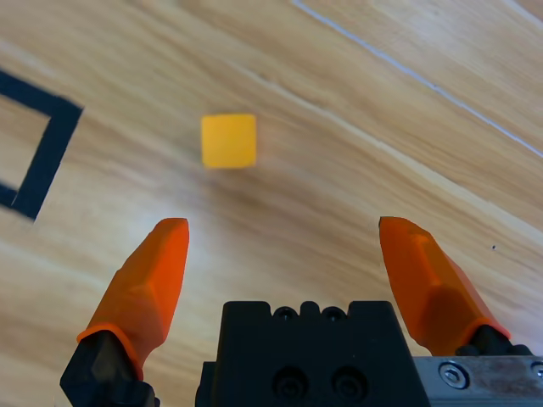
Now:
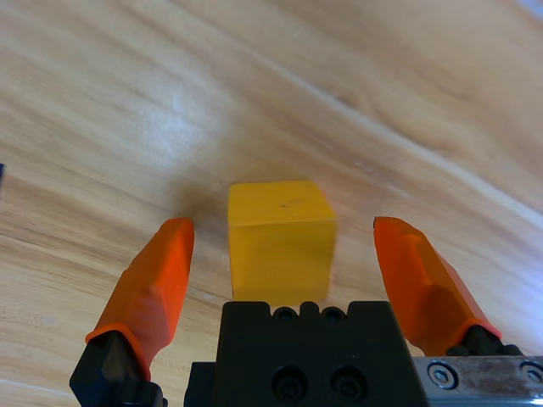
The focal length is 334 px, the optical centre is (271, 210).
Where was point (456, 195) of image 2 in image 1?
[332, 131]
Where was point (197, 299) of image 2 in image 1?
[183, 199]
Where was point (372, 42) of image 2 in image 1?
[271, 49]
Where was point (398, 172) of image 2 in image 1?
[296, 116]
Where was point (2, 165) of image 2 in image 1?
[82, 108]
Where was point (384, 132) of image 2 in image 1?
[284, 93]
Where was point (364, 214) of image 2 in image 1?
[280, 141]
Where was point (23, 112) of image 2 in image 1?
[99, 80]
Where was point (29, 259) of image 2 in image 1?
[85, 167]
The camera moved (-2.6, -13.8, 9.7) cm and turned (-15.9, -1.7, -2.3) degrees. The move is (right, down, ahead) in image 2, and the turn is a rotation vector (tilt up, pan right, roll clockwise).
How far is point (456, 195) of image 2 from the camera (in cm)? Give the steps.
In image 1: (332, 131)
Lens distortion: small
Corrected for the turn = (332, 131) rotated by (15.9, 1.7, 2.3) degrees = (355, 26)
Shift in y = 26 - 195 = -169 px
Pixels from centre = 26 - 210 = -184 px
Depth = (focal length × move down - pixels from centre × move ahead) / shift = (334 × (-13.8) - (-184) × 9.7) / (-169) = (-4609.2 - (-1784.8)) / (-169) = -2824.4 / (-169) = 16.7 cm
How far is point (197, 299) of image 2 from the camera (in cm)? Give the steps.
In image 1: (183, 199)
Lens distortion: small
Corrected for the turn = (183, 199) rotated by (15.9, 1.7, 2.3) degrees = (192, 100)
Shift in y = 100 - 299 = -199 px
Pixels from centre = 100 - 210 = -110 px
Depth = (focal length × move down - pixels from centre × move ahead) / shift = (334 × (-13.8) - (-110) × 9.7) / (-199) = (-4609.2 - (-1067)) / (-199) = -3542.2 / (-199) = 17.8 cm
